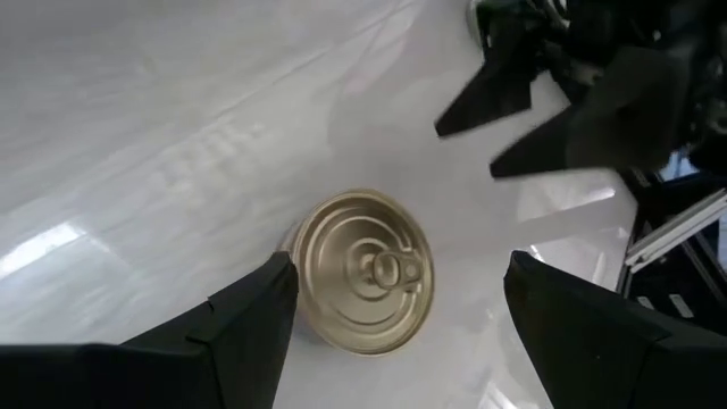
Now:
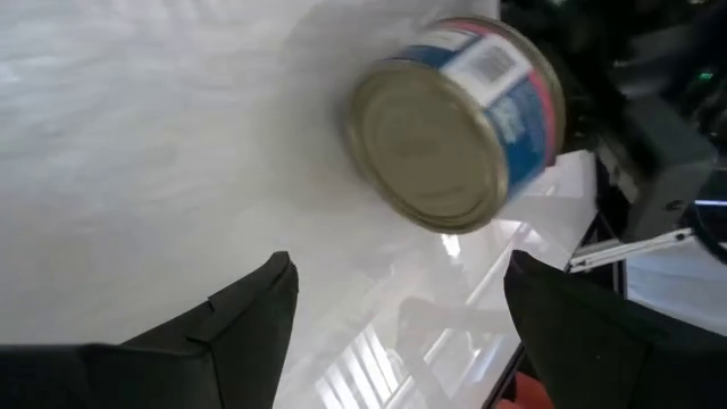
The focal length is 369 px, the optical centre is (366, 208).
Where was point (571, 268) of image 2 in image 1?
[631, 268]
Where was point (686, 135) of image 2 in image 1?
moved
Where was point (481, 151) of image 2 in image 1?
moved
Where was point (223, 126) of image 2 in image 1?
hidden
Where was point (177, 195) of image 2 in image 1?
hidden
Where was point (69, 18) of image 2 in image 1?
[147, 265]
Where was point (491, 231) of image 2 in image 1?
hidden
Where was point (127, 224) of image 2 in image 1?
hidden
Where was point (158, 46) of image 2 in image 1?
[197, 256]
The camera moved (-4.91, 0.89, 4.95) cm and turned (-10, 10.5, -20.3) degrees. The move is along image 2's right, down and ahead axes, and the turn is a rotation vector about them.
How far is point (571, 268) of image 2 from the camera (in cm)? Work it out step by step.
Same point in image 1: (631, 268)
Lens distortion: small
Corrected for the turn = (631, 268) rotated by (10, -10.5, 20.3) degrees = (514, 268)
Disparity in x = 514 - 571 = -57 px
Pixels from centre = 514 - 366 = 148 px
Depth = (focal length * move right - pixels from centre * move ahead) / disparity = (369 * (-4.91) - 148 * 4.95) / (-57) = (-1811.79 - 732.6) / (-57) = -2544.39 / (-57) = 44.6 cm
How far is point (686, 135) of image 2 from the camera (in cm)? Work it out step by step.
Same point in image 1: it moved, so can't triangulate
Estimated depth ~ 12.7 cm
